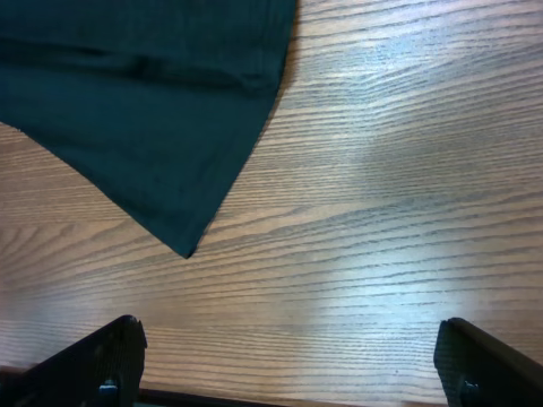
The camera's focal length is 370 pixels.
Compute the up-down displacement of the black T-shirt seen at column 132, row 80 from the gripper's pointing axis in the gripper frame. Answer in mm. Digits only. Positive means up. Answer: +36
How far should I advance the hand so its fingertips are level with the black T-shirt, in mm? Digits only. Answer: 251
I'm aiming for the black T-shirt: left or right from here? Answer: left
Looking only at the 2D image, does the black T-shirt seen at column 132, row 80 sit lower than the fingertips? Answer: no
